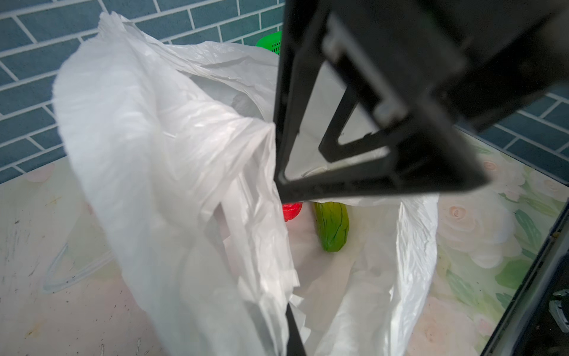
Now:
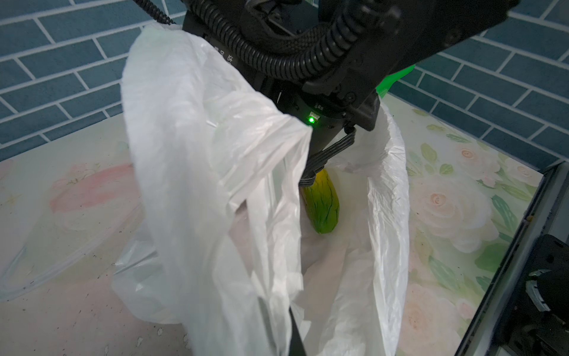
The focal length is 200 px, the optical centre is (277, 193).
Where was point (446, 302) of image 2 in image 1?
[464, 317]
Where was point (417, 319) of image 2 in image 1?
[433, 332]
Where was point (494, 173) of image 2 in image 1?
[518, 186]
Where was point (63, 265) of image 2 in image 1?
[99, 263]
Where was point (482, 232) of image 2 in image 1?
[504, 248]
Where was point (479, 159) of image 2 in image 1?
[502, 171]
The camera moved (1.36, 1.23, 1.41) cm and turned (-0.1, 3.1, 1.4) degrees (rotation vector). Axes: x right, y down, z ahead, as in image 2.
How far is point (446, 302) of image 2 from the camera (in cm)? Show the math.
In image 1: (464, 317)
Lens distortion: small, but non-square pixels can throw off triangulation
Estimated depth ~ 26.6 cm
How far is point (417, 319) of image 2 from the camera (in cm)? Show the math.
In image 1: (433, 332)
Lens distortion: small, but non-square pixels can throw off triangulation
Estimated depth ~ 25.5 cm
